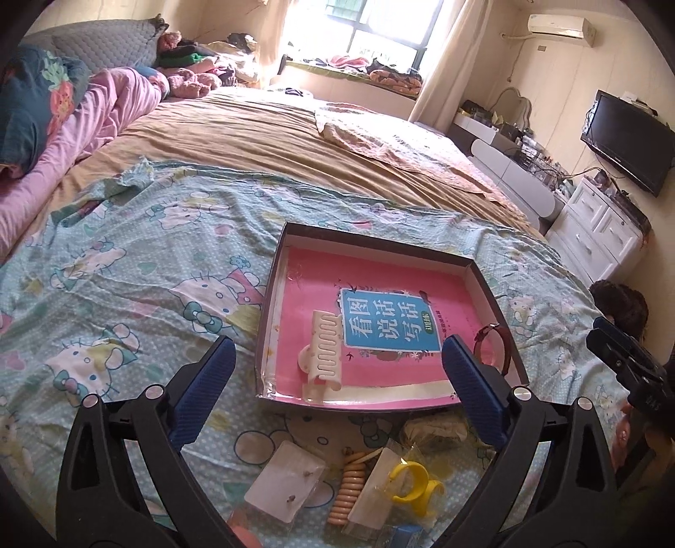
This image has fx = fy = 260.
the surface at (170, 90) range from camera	92 centimeters
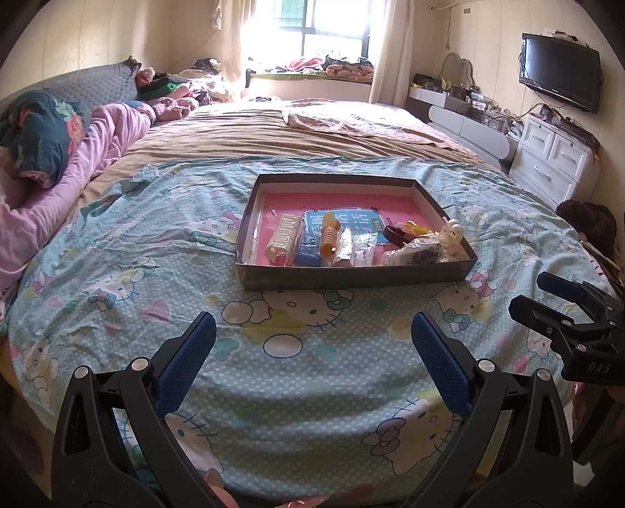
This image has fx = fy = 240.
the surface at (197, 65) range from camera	184 centimeters
